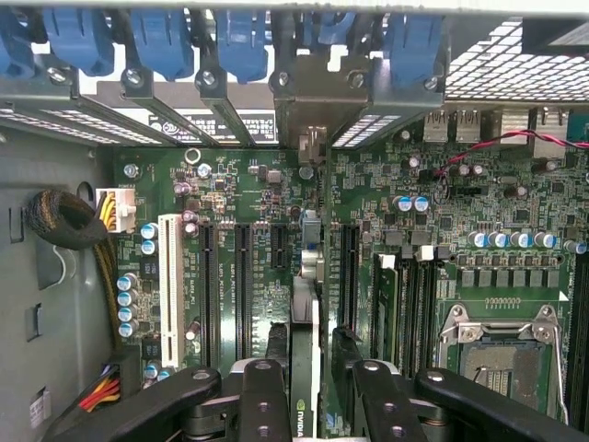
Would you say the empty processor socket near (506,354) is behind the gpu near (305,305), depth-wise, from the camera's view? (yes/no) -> yes
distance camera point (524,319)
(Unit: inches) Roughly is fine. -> Approximately 9 in.
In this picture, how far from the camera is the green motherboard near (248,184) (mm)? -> Its depth is about 209 mm.
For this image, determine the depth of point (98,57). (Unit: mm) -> I'd estimate 88 mm.
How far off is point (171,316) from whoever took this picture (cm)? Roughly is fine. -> Approximately 20 cm.
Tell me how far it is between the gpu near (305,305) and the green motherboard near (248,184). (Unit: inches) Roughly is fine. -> approx 4 in
